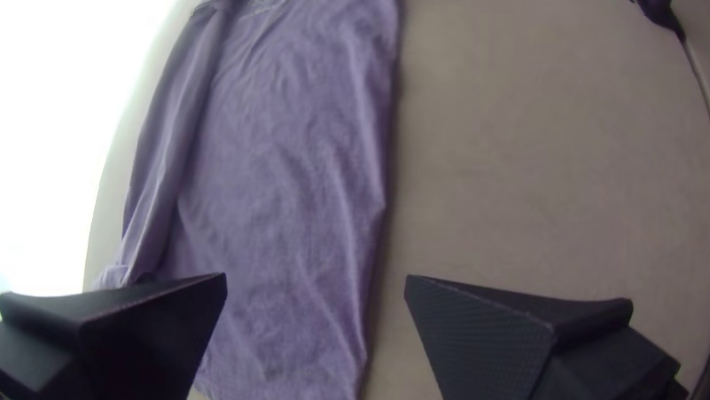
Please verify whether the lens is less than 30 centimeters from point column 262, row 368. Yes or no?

Yes

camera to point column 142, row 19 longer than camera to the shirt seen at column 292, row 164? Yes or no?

Yes

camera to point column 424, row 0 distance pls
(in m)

0.213

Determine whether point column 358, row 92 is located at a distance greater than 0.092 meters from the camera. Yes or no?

Yes

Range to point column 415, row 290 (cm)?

10.5

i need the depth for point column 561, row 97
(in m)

0.157

